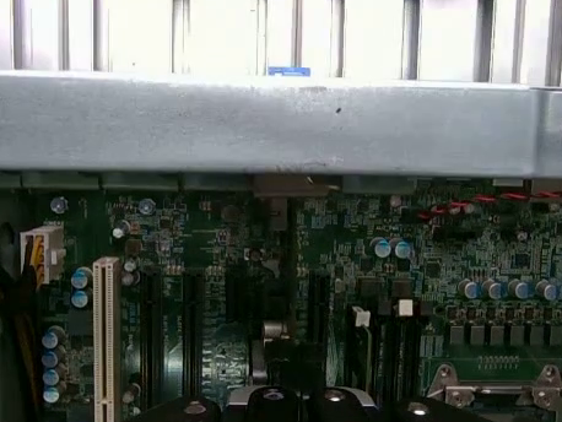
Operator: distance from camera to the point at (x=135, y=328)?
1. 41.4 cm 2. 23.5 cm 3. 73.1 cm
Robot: 2. 23.5 cm
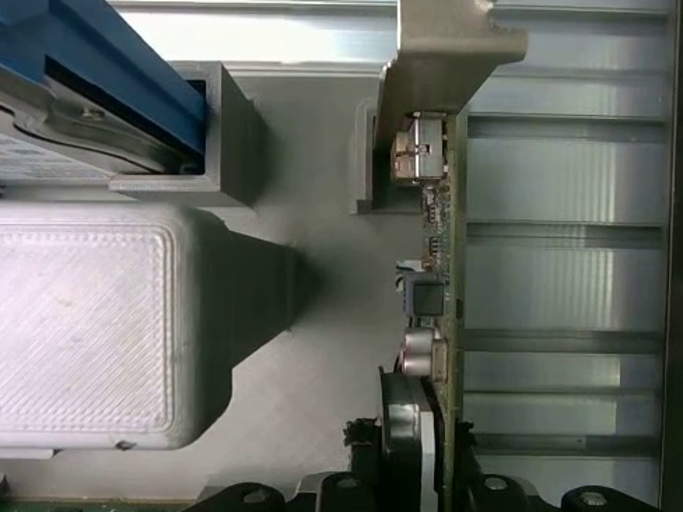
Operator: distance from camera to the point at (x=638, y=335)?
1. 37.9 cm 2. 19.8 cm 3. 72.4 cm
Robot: 2. 19.8 cm
